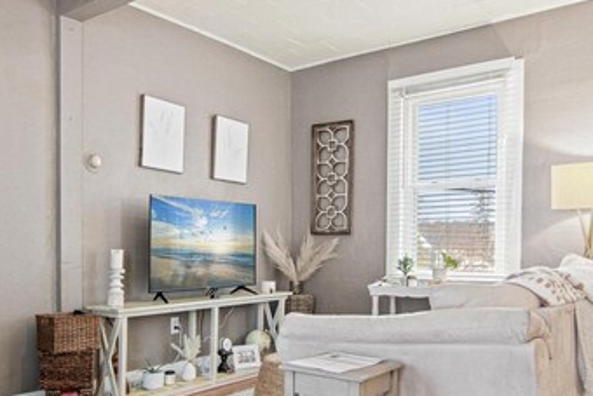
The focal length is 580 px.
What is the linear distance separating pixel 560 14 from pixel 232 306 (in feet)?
11.0

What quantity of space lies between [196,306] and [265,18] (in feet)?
7.53

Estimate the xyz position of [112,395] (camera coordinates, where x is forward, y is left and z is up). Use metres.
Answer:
(3.58, 1.18, -1.26)

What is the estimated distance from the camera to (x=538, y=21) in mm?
4649

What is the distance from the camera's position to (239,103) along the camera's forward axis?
528 centimetres

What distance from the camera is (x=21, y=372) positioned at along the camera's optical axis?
11.1 ft

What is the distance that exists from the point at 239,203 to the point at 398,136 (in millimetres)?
1534

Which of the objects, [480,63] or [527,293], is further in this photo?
[480,63]

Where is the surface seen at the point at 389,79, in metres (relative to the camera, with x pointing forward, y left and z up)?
(5.37, -0.81, 1.05)

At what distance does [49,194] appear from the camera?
3.64 m

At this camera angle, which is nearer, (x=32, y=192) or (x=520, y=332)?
(x=520, y=332)

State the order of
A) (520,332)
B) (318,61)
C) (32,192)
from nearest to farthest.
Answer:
(520,332)
(32,192)
(318,61)

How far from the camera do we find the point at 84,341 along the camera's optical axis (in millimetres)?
3320

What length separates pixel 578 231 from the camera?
4.40 m

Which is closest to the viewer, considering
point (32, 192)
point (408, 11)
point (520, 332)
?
point (520, 332)

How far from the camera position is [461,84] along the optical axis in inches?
197

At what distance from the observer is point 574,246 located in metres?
4.40

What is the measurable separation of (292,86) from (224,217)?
1877mm

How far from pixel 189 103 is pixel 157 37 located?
57 centimetres

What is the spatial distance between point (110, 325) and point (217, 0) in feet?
8.02

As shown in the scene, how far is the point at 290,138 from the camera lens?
5923 mm

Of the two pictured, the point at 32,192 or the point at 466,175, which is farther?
the point at 466,175

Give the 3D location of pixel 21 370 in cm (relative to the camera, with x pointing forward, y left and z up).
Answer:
(339, 169, -106)
